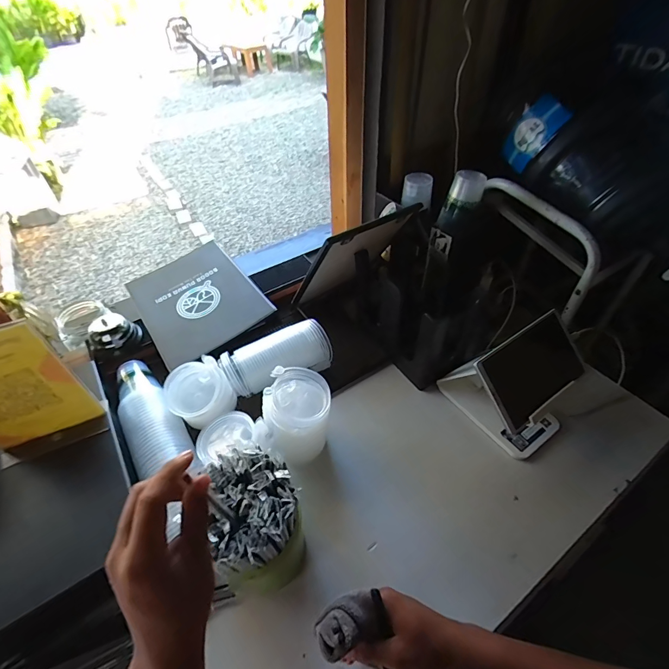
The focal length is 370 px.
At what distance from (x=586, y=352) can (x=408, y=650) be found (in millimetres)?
621

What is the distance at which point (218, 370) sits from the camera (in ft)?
2.111

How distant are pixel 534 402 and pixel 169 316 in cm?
71.2

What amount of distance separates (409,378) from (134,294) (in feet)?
2.069

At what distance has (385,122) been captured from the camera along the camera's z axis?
0.733m

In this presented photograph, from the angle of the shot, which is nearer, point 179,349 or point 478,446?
point 478,446

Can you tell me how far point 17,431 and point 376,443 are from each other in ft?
1.822

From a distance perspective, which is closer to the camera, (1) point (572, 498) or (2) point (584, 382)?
(1) point (572, 498)

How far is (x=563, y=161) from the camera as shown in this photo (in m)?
0.715

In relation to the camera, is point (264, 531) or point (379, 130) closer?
point (264, 531)

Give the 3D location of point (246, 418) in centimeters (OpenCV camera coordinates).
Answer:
(-13.7, 13.1, 58.1)

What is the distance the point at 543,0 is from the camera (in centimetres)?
69.7

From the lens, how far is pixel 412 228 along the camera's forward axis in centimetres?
74.5

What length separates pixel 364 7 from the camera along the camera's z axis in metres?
0.617

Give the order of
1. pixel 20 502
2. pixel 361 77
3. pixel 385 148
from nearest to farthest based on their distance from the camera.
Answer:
pixel 20 502
pixel 361 77
pixel 385 148

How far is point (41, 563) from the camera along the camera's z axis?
0.555 m

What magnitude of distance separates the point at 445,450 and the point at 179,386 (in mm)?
471

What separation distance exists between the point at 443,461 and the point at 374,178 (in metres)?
0.580

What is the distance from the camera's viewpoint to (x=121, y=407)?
634mm

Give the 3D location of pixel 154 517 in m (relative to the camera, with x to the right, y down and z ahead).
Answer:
(-0.128, 0.129, 0.263)

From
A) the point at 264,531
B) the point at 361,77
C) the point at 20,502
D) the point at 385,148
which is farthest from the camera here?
the point at 385,148

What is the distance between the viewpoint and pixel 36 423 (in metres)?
0.554

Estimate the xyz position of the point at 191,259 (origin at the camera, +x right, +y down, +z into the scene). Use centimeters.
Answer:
(-34.3, -18.1, 89.4)
